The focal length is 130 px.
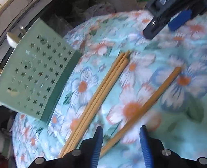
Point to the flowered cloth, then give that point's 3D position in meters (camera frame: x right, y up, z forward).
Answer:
[192,111], at (0.085, -0.025, 0.096)

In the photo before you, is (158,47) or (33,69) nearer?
(158,47)

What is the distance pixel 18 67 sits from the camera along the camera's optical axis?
197 millimetres

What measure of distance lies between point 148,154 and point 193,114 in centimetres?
6.4

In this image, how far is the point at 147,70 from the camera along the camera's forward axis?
154 millimetres

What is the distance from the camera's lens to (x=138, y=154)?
10.4 centimetres

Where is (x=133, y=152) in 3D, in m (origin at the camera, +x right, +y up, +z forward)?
(0.029, -0.068, 0.109)

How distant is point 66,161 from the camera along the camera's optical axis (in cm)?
6.6

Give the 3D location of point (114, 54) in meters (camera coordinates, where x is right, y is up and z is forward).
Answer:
(0.018, 0.052, 0.217)

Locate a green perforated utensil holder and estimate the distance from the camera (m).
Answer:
(35,68), 0.222 m

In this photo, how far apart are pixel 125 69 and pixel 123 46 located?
0.059 m

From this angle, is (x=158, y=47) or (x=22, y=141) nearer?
(x=158, y=47)

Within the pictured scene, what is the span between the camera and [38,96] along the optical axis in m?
0.232

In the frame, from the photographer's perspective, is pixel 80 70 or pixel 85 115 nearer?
pixel 85 115

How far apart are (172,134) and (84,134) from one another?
0.113 m

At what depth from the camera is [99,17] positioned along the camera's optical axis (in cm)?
40.9

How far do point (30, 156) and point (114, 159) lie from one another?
0.231 m

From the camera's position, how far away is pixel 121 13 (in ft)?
1.099

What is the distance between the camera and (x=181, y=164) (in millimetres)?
53
